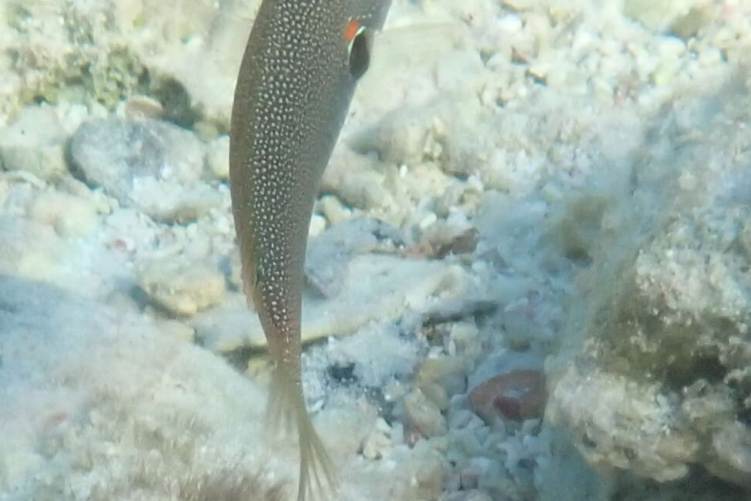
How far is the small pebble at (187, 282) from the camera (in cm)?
397.1
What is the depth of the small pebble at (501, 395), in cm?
338.9
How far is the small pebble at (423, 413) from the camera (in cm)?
343.0
